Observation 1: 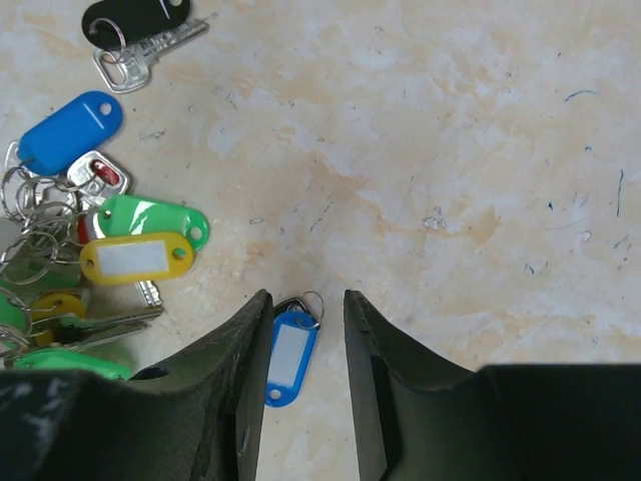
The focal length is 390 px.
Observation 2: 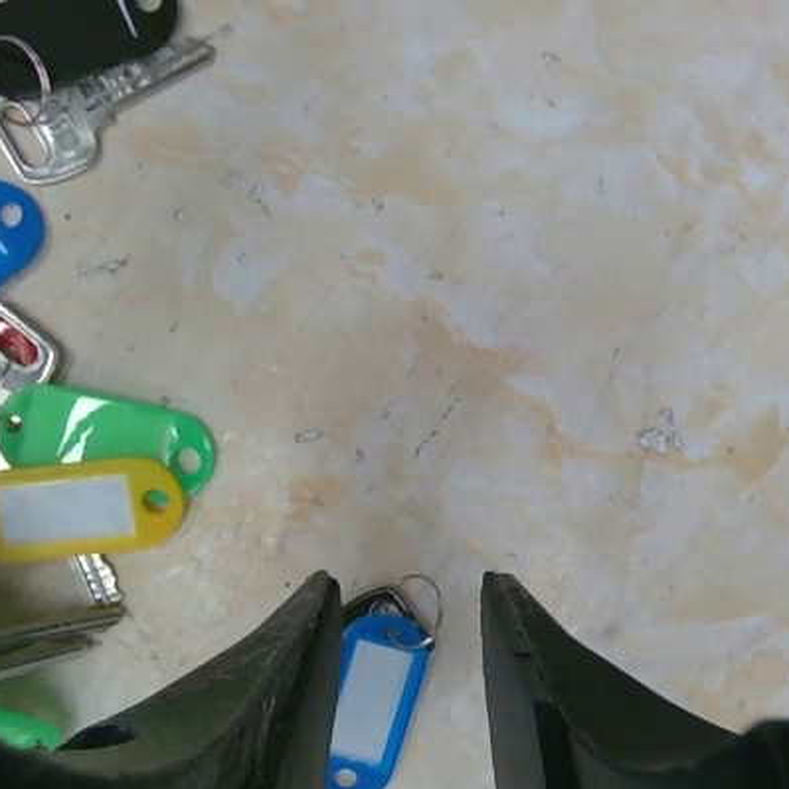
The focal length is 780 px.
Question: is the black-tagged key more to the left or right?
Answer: left

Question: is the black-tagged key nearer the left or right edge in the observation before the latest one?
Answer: left

